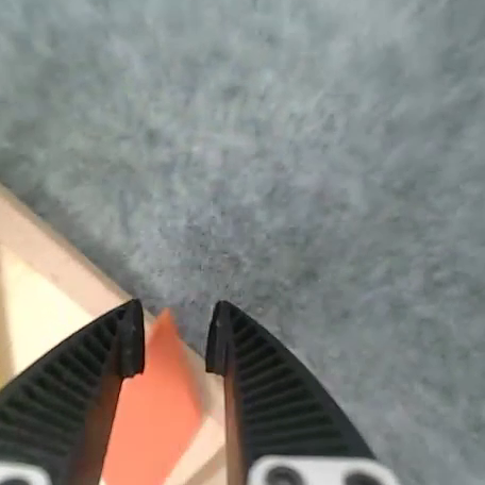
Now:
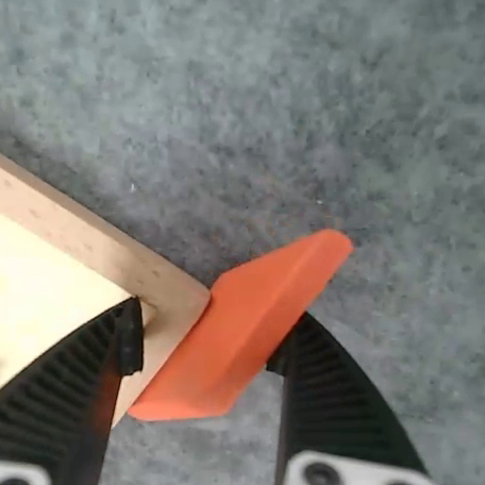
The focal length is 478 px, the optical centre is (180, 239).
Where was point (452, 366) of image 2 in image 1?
out of view
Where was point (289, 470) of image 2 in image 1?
on the gripper
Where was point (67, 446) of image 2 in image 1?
on the gripper
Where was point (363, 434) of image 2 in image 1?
on the gripper
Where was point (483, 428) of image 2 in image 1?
out of view
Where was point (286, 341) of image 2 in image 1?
on the gripper
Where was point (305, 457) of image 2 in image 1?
on the gripper
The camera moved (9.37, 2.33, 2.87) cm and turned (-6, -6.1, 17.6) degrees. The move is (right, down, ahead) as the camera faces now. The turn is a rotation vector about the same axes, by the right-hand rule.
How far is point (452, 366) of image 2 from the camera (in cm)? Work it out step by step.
Match in image 1: out of view, so can't triangulate
Estimated depth ~ 13.2 cm
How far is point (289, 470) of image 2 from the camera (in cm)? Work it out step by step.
Match in image 1: it moves with the camera, so can't triangulate
Estimated depth ~ 7.4 cm
